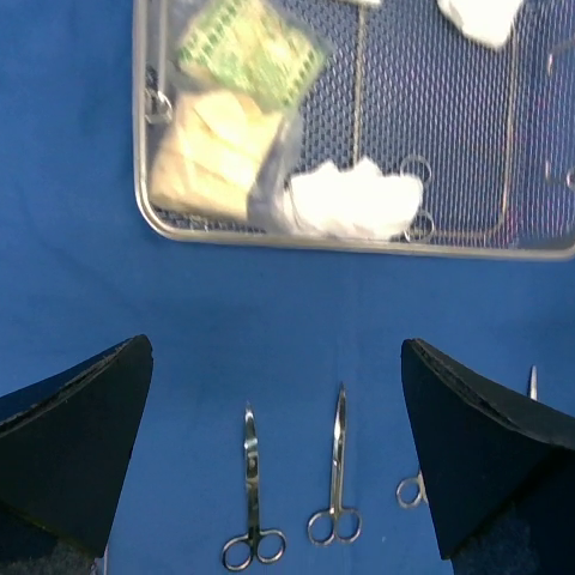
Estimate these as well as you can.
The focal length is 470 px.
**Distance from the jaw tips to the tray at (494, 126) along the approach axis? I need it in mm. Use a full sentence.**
The along-axis distance from the fingertips to the tray at (494, 126) works out to 296 mm.

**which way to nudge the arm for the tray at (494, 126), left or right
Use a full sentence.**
Relative to my fingers, the tray at (494, 126) is on my right.

